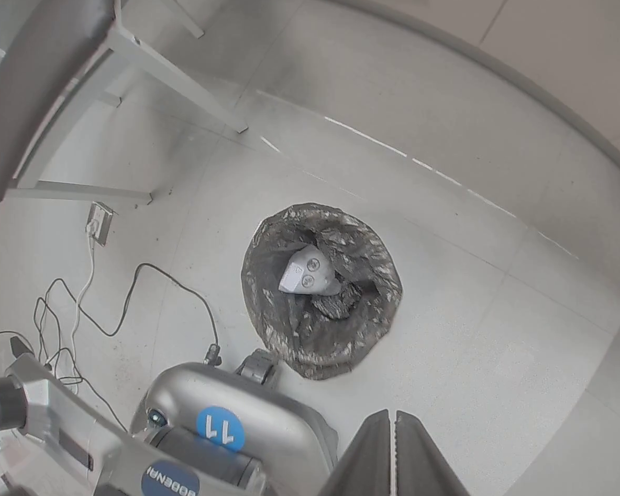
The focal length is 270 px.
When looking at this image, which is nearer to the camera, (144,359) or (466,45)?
(466,45)

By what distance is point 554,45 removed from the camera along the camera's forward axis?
29.5 cm

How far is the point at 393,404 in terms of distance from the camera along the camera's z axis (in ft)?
2.039

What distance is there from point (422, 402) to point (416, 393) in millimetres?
36

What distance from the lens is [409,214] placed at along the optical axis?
1.938 feet

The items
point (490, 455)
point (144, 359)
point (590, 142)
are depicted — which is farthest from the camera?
point (144, 359)

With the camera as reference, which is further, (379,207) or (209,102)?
(379,207)

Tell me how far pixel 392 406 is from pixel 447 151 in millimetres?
663

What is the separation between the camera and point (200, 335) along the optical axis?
73.4 cm

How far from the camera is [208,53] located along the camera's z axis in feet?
2.279

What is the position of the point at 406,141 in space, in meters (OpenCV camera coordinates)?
(0.211, -0.253, 0.584)

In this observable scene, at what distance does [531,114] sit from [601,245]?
414mm

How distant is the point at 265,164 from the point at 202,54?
413mm

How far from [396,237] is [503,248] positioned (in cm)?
26.9

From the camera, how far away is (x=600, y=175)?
454 millimetres

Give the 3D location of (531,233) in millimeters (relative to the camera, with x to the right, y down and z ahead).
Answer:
(533, -47, 518)

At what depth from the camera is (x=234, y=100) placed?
2.224ft

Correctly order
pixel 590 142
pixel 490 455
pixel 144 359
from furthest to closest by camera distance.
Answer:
pixel 144 359
pixel 490 455
pixel 590 142

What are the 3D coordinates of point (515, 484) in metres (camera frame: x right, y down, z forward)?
(0.650, 0.823, 0.542)

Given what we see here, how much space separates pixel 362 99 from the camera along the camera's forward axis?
1.977 feet

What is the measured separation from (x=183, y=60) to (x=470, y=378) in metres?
1.206

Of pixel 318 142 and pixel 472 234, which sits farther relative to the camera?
pixel 318 142

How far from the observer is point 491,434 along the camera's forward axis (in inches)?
22.10
